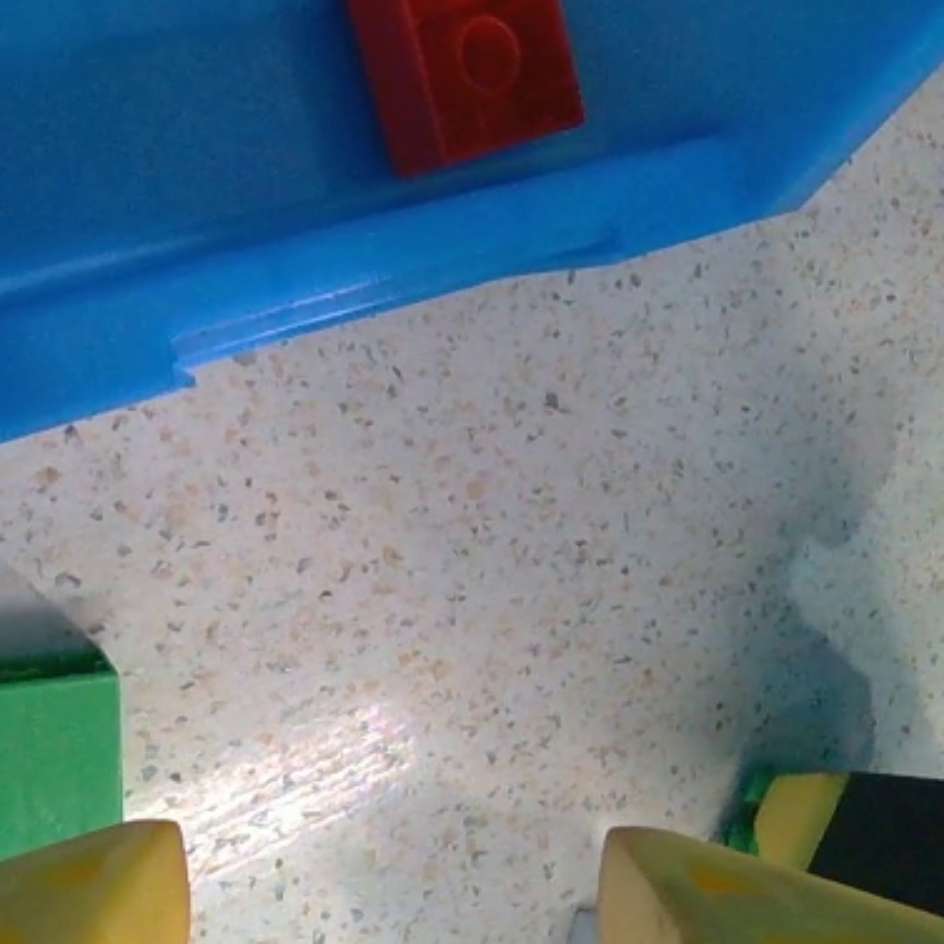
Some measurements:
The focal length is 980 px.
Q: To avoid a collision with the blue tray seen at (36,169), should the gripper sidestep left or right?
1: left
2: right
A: 2
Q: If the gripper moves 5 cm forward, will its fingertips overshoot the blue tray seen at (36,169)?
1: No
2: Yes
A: 1
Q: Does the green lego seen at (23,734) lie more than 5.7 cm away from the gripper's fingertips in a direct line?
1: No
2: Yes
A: 2
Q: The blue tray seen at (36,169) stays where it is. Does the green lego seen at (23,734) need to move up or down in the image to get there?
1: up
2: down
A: 1
